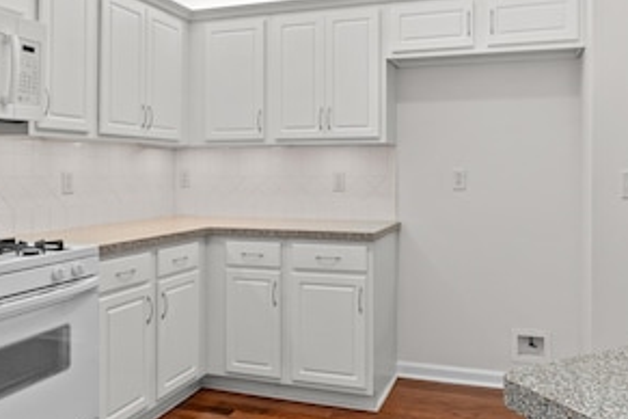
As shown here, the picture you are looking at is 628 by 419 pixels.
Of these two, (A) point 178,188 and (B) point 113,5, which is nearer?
(B) point 113,5

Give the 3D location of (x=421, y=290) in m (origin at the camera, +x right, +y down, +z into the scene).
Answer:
(0.64, 0.47, 3.82)

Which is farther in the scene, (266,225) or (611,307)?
(266,225)

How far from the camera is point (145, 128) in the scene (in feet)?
11.3

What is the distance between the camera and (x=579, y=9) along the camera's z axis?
3088 millimetres

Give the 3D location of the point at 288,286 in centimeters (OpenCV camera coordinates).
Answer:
(-14, 39, 339)

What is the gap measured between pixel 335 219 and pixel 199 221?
32.3 inches

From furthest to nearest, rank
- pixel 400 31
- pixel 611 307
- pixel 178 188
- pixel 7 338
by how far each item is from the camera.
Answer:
pixel 178 188, pixel 400 31, pixel 611 307, pixel 7 338

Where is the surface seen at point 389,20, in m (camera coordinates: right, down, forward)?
(0.41, -1.04, 3.45)

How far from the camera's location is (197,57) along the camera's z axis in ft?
12.6

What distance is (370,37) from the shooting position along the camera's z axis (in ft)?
11.4

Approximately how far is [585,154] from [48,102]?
2.52 metres

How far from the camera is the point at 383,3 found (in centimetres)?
345

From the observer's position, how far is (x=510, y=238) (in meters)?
3.62

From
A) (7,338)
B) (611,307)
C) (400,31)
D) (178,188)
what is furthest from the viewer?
(178,188)

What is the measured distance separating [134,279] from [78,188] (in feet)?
2.47

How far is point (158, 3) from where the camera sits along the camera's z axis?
3.48m

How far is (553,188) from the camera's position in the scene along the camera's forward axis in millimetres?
3519

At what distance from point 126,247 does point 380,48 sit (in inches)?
67.4

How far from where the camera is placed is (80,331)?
2474 millimetres

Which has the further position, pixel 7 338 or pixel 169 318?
pixel 169 318

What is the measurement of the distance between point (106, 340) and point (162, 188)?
151cm

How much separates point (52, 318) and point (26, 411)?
0.31m
